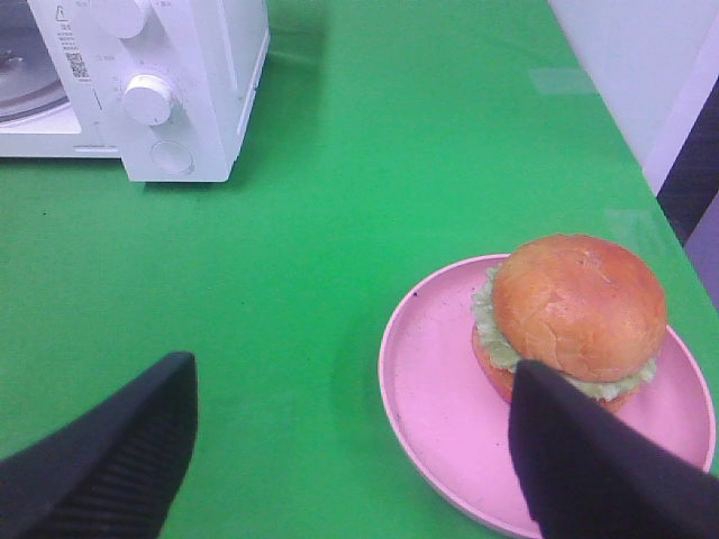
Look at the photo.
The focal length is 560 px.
1. At what distance from the camera does the pink plate at pixel (x=447, y=416) appear?
a: 206 millimetres b: 372 millimetres c: 114 millimetres
b: 372 millimetres
2. Can you tell whether the round button at pixel (x=171, y=156) is broader than 20 millimetres?
a: Yes b: No
a: Yes
3. The microwave at pixel (x=146, y=83) or the burger at pixel (x=575, y=303), which one's closer?
a: the burger b: the microwave
a: the burger
